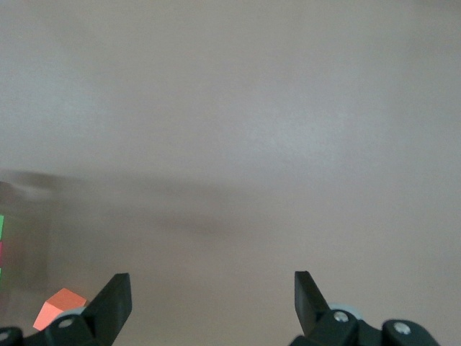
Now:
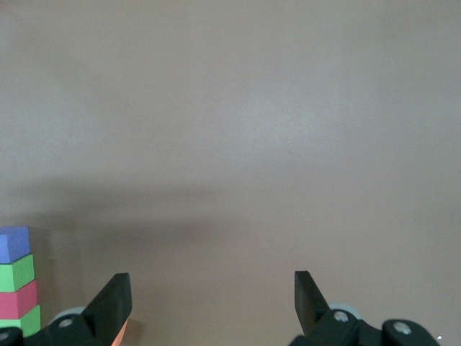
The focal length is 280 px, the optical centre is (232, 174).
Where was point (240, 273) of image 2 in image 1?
[210, 278]
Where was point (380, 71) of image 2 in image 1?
[397, 92]
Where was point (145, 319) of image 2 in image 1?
hidden
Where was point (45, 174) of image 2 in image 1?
[32, 137]
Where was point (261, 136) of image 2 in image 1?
[258, 138]
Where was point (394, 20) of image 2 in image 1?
[422, 39]
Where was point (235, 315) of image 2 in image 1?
[198, 321]
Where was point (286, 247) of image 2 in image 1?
[263, 260]
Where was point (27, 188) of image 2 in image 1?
[11, 148]
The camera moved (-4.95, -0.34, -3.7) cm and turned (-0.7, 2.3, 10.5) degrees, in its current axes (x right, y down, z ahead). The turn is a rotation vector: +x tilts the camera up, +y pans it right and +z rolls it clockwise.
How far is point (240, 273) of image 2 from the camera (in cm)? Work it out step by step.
In image 1: (210, 278)
Lens distortion: small
Corrected for the turn = (210, 278) rotated by (0.7, -2.3, -10.5) degrees = (218, 278)
Disparity in x = 218 - 240 = -22 px
Pixels from centre = 218 - 232 = -14 px
Depth = (focal length · move right - pixels from centre · move ahead) / disparity = (280 · (-4.95) - (-14) · (-3.7)) / (-22) = (-1386 - 51.8) / (-22) = -1437.8 / (-22) = 65.4 cm
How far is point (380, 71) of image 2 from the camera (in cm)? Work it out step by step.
In image 1: (397, 92)
Lens distortion: small
Corrected for the turn = (397, 92) rotated by (0.7, -2.3, -10.5) degrees = (365, 63)
Disparity in x = 365 - 380 = -15 px
Pixels from centre = 365 - 232 = 133 px
Depth = (focal length · move right - pixels from centre · move ahead) / disparity = (280 · (-4.95) - 133 · (-3.7)) / (-15) = (-1386 - (-492.1)) / (-15) = -893.9 / (-15) = 59.6 cm
